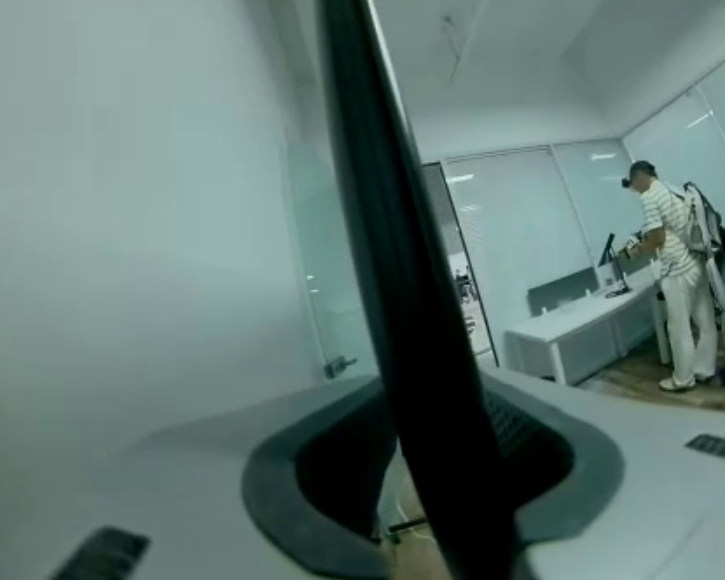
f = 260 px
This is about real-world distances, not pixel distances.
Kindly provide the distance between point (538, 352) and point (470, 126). approx. 2.12 m
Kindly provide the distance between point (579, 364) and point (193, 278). approx. 2.75 m
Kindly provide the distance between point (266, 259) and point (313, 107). approx. 1.81 m
